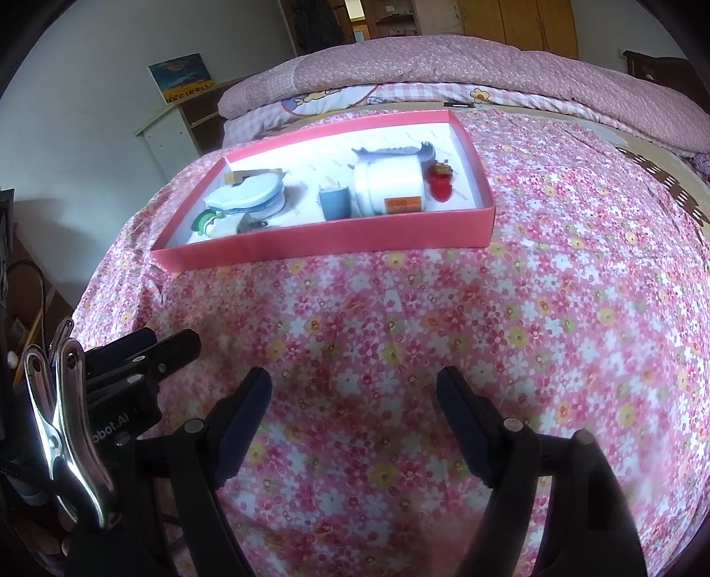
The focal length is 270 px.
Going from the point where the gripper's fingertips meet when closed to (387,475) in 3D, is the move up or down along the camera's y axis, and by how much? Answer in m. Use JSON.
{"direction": "down", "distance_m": 0.042}

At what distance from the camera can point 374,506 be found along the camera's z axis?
9.6 cm

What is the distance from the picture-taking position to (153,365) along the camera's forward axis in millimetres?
103

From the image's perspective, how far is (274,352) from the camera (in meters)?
0.151

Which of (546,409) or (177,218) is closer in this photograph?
(546,409)

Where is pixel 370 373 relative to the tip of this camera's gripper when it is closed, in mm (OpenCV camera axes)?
(6, 1, 3)

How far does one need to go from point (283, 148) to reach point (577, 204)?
0.310 metres

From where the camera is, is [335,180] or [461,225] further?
[335,180]

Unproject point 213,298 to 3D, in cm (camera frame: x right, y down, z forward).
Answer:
(-10.9, 0.0, 19.0)

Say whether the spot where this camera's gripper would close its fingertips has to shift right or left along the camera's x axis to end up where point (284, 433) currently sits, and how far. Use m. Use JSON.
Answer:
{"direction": "left", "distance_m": 0.037}

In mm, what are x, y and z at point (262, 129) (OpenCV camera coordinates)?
(-270, -490, 649)

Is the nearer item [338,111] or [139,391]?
[139,391]

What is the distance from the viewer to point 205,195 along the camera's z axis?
26.5 cm

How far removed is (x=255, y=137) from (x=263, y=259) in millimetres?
669

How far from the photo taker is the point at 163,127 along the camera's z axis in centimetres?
91.1

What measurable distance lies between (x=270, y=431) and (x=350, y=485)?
50 mm

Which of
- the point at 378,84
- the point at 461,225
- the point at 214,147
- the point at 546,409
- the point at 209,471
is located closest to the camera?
the point at 209,471

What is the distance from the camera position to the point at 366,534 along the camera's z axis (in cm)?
8.8

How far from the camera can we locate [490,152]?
21.6 centimetres

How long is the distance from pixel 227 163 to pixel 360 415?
0.333m

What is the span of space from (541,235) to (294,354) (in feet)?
0.586

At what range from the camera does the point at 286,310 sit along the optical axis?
0.541 feet

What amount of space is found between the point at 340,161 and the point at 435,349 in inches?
8.30

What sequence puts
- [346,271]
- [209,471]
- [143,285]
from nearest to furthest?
[209,471]
[346,271]
[143,285]

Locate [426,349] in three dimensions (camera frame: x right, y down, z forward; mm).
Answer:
(35, 26, 132)

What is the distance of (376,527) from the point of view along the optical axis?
3.53 inches

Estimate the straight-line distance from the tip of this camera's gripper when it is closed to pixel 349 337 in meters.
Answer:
0.023
